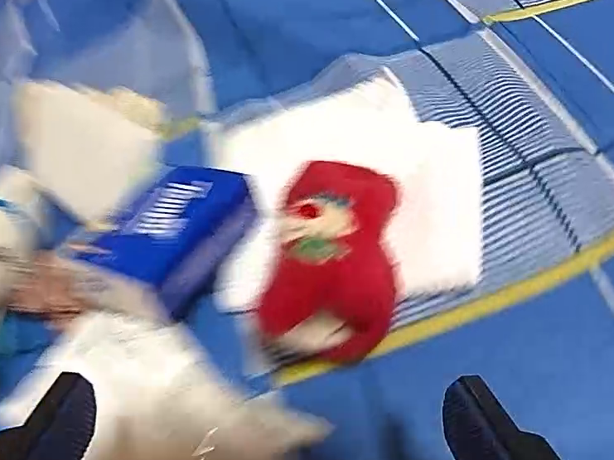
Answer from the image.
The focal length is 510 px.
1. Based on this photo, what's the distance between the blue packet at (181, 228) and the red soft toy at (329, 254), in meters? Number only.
0.069
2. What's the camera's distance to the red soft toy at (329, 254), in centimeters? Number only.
14.8
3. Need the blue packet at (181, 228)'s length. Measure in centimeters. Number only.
8.1
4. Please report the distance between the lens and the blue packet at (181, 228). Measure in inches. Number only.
7.6
